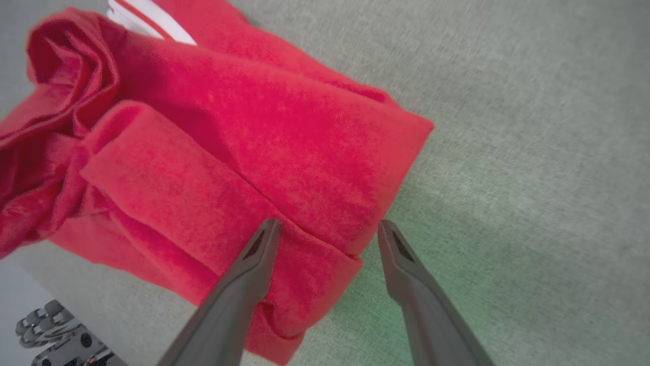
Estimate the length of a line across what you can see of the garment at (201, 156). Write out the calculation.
Real span ≈ 15.6 cm
Opposite edges: (153, 282), (252, 27)
Span in the image = √((252 − 153)² + (282 − 27)²) = 274 px
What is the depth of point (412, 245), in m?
0.13
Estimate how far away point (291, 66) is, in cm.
13.1
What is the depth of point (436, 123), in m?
0.13
